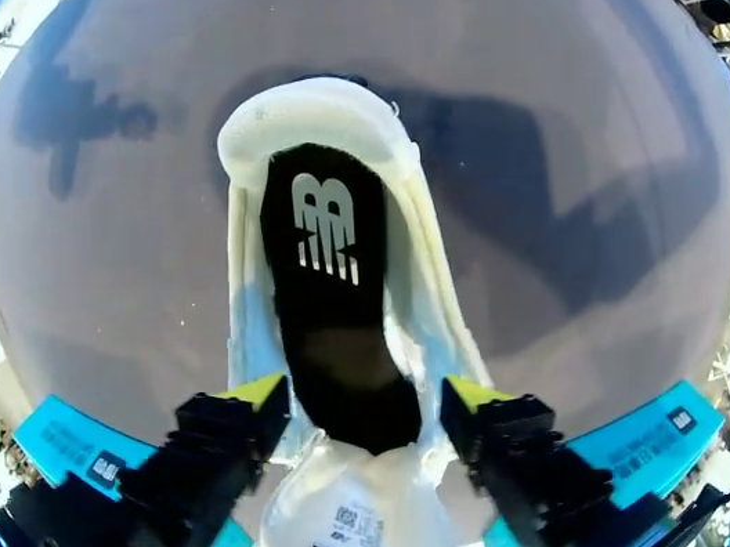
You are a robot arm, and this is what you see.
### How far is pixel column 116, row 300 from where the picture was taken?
approx. 19 centimeters

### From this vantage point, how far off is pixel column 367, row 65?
approx. 15 centimeters

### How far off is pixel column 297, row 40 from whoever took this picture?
approx. 14 centimeters

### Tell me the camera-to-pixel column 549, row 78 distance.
approx. 14 centimeters

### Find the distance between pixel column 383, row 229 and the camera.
approx. 14 centimeters

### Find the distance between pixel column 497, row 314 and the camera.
approx. 19 centimeters

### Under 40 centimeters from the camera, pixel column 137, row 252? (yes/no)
yes

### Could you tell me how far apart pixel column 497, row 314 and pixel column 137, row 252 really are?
approx. 28 centimeters

